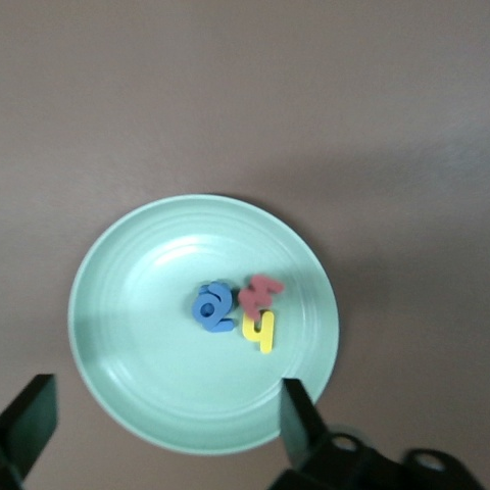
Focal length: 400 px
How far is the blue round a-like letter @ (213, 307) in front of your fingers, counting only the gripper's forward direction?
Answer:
The blue round a-like letter @ (213, 307) is 0.137 meters ahead.
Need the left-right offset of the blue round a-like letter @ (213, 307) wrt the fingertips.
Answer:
Best guess: 0.025 meters right.
